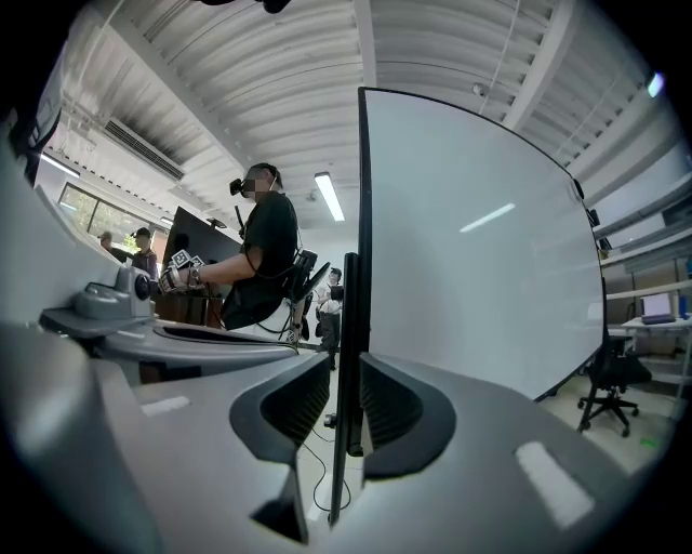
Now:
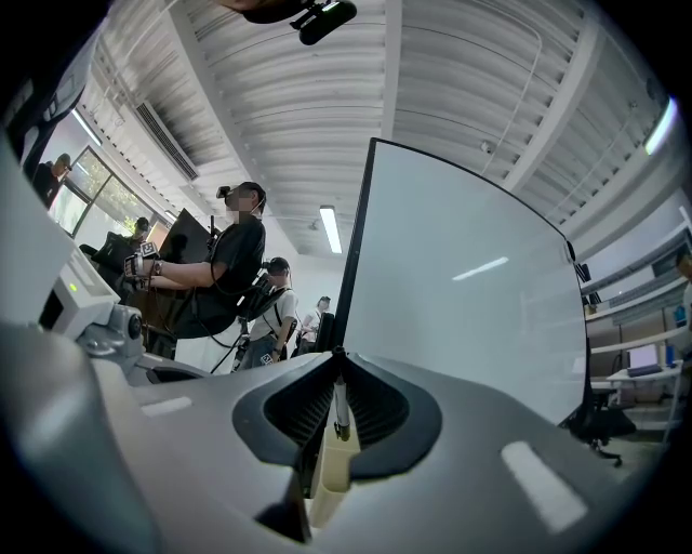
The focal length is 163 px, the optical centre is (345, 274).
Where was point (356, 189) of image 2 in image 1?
[350, 151]
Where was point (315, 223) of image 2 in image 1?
[312, 194]
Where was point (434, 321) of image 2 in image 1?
[456, 253]
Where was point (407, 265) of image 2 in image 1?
[420, 201]
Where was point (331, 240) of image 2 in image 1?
[332, 209]
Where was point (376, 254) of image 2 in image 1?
[388, 193]
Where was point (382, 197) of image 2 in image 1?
[383, 140]
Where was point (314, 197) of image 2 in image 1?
[306, 167]
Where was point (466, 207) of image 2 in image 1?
[469, 144]
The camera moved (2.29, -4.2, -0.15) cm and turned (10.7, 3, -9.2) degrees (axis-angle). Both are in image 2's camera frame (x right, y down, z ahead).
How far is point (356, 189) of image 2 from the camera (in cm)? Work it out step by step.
In image 1: (350, 151)
Lens distortion: too large to triangulate
Estimated depth ≈ 209.5 cm
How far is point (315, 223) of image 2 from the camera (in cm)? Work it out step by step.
In image 1: (312, 194)
Lens distortion: small
Corrected for the turn = (312, 194) rotated by (-10.7, -3, 9.2) degrees = (316, 224)
Parallax in x = 316 − 315 = 1 px, too small to triangulate
Estimated depth ≈ 241.5 cm
